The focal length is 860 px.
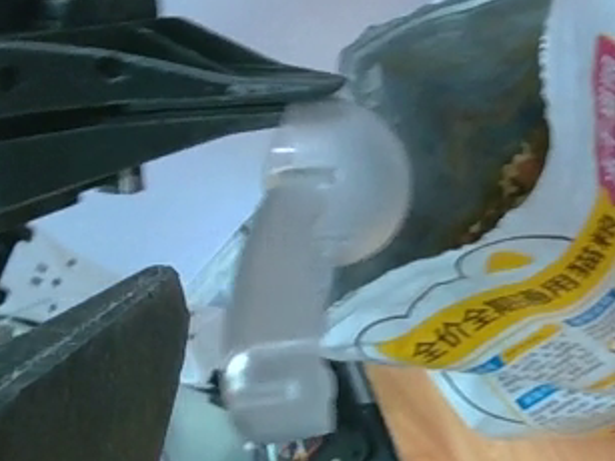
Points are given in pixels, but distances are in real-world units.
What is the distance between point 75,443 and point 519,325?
14.09 inches

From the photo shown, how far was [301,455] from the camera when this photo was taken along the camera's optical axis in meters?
0.830

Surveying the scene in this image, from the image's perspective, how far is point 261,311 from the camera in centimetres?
20.0

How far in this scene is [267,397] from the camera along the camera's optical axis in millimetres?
185

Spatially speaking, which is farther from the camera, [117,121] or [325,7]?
[325,7]

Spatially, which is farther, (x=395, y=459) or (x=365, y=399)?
(x=365, y=399)

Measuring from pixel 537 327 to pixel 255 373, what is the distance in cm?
28.9

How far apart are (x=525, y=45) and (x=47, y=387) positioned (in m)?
0.405

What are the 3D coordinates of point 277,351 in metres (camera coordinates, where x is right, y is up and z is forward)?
(-0.005, -0.025, 0.185)

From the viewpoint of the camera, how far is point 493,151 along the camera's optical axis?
0.590m

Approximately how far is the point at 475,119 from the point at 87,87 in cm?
33.5

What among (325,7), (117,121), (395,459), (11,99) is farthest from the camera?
(325,7)

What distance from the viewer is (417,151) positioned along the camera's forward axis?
1.714 feet

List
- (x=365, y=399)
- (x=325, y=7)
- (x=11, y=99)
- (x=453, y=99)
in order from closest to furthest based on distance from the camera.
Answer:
(x=11, y=99)
(x=453, y=99)
(x=365, y=399)
(x=325, y=7)

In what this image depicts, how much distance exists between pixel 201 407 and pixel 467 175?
0.525 meters

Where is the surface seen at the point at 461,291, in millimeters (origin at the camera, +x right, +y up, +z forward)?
(77, -30, 419)

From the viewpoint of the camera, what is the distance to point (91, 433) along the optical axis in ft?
0.376

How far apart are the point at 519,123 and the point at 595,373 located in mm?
185

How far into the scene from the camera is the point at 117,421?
0.124 meters

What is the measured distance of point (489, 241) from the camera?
1.270 ft

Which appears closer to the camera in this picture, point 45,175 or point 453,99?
point 45,175

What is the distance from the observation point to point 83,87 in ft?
0.915

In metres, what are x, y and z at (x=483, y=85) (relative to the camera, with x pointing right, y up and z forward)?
(0.107, 0.088, 0.506)
